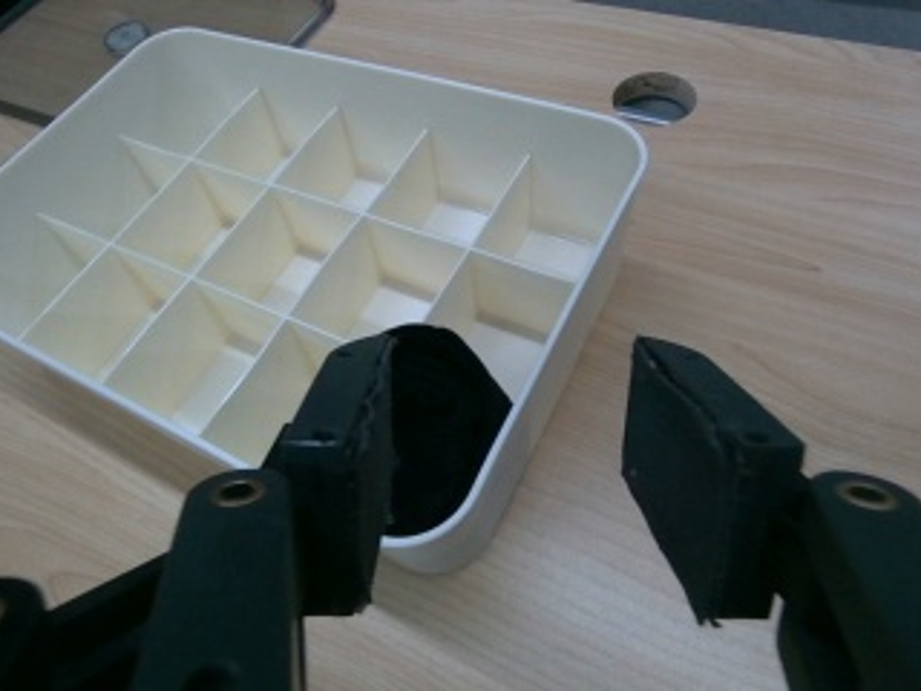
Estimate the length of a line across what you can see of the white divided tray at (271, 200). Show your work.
Real size ≈ 20.5 cm
Edge pixels: (178, 434), (380, 68)
Apparent size = √((380 − 178)² + (434 − 68)²) = 418 px
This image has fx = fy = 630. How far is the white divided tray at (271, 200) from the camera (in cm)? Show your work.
Depth = focal length × real size ÷ apparent size = 630 × 20.5 ÷ 418 = 30.9 cm
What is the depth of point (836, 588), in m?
0.059
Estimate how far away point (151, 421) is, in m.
0.220
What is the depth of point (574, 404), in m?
0.283
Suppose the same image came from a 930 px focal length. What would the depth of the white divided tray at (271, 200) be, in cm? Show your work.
Depth = focal length × real size ÷ apparent size = 930 × 20.5 ÷ 418 = 45.6 cm
